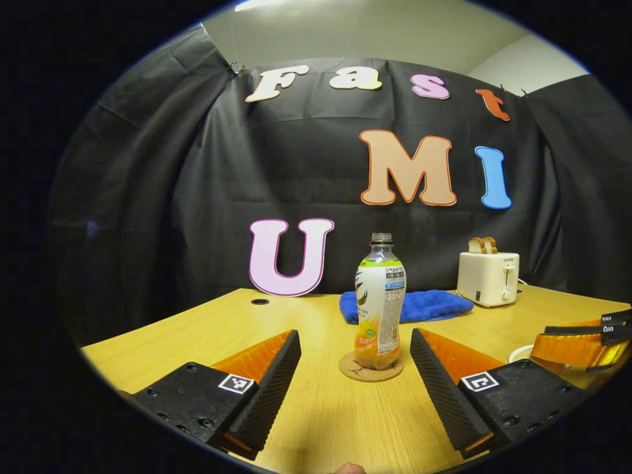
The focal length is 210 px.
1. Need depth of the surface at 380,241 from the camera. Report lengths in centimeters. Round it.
Roughly 23 cm
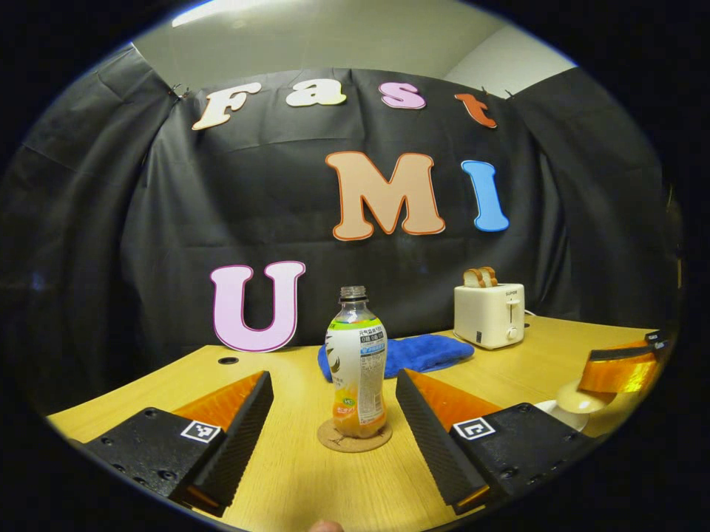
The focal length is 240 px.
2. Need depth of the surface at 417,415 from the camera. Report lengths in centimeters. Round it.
Roughly 10 cm
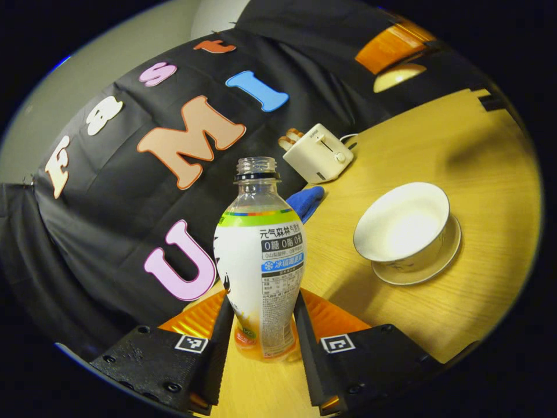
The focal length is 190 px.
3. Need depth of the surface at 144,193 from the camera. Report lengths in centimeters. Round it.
Roughly 56 cm
